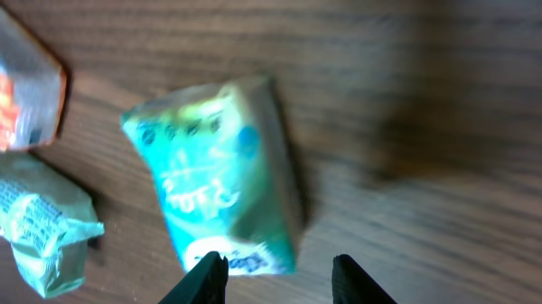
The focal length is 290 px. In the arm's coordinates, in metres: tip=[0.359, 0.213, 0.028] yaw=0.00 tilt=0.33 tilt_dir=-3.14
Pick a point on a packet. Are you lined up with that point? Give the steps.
Packet: at (203, 133)
Spot straight below the gripper: (307, 223)
Error right in the picture: about -0.031 m
Error up in the picture: about 0.041 m
Picture right, in the arm's axes = (cos(yaw), sin(yaw)) = (cos(0.00), sin(0.00)) = (1.000, 0.000)
Picture up, in the arm's axes = (-sin(yaw), cos(yaw)) = (0.000, 1.000)
Move = error right * picture right + error up * picture up = -0.031 * (1.000, 0.000) + 0.041 * (0.000, 1.000) = (-0.031, 0.041) m
Goal = tip + move = (0.359, 0.213) + (-0.031, 0.041) = (0.328, 0.254) m
Distance to move = sqrt((-0.031)^2 + 0.041^2) = 0.051 m
Lined up (within 0.02 m)? 0.051 >= 0.02, so no
